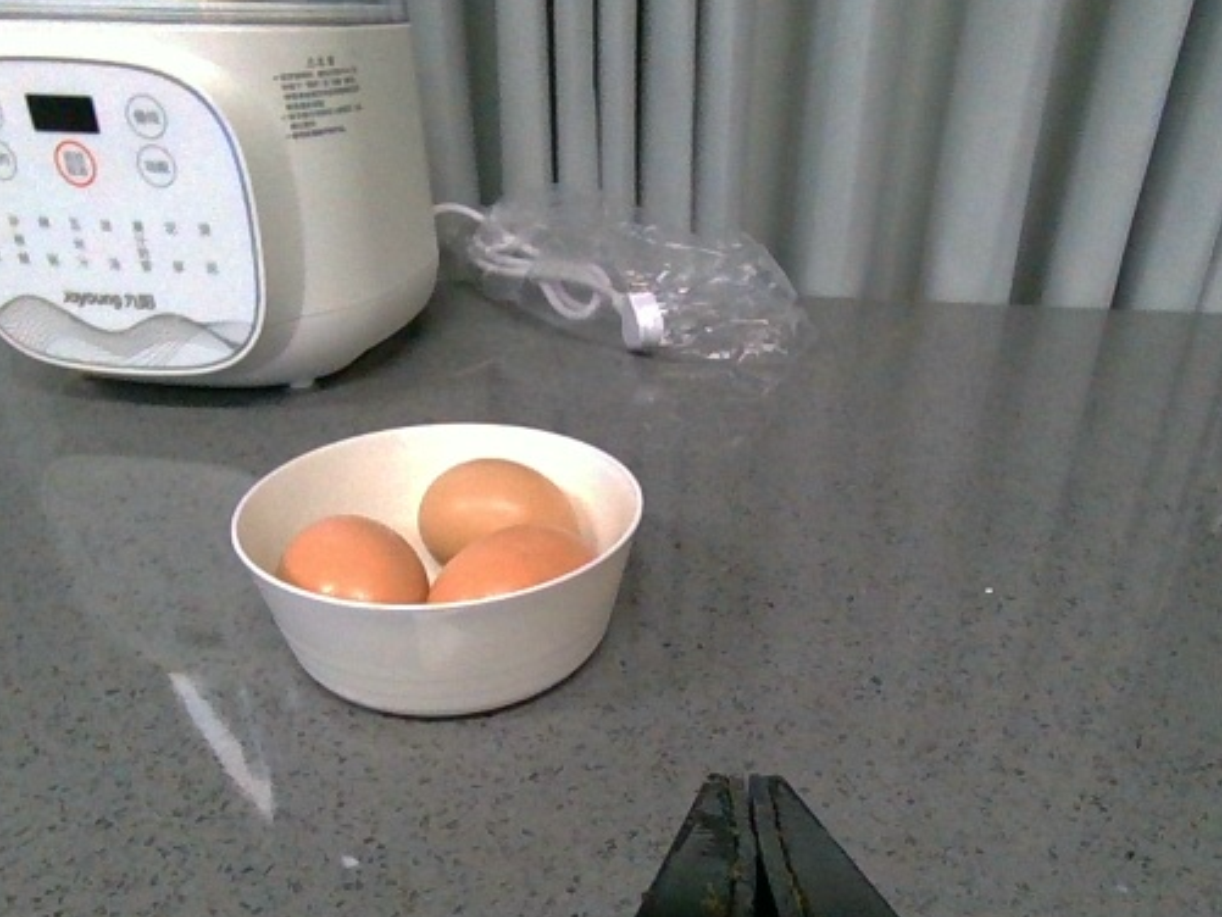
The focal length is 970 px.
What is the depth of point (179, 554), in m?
0.352
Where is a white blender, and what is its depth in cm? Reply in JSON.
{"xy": [184, 181], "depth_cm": 40.8}
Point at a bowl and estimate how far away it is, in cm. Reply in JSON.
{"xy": [464, 657], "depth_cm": 25.2}
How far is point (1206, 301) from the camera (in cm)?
67.5
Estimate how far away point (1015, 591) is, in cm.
34.2
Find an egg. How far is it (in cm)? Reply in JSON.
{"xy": [345, 554], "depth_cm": 26.8}
